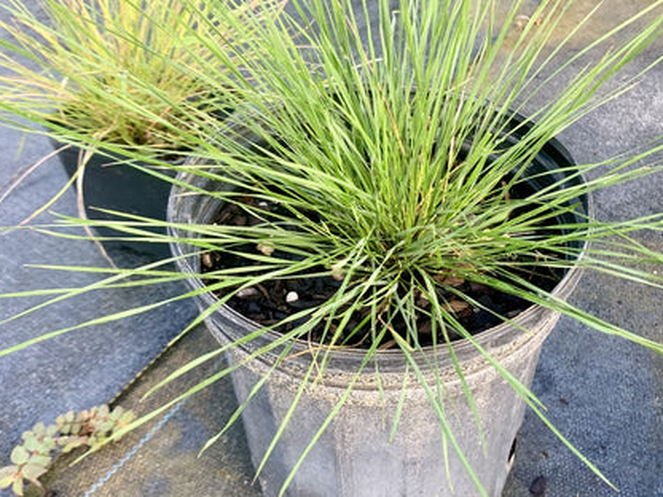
Compute the depth of the black plastic pot in background at (118, 201) in camera coordinates. I need it in millimetres. approx. 810 mm
How far into the scene is the black plastic nursery pot at (376, 416), counting from the camera? I need it in millimetres. approx. 570 mm
depth of pixel (171, 416)
I need it in millimetres. approx. 772 mm
Is the camera more than 300 mm away from pixel (636, 459)? yes
Give an estimate of the distance between pixel (636, 459) and the black plastic nursery pot at (376, 416). I need it in millimetres. approx. 264 mm
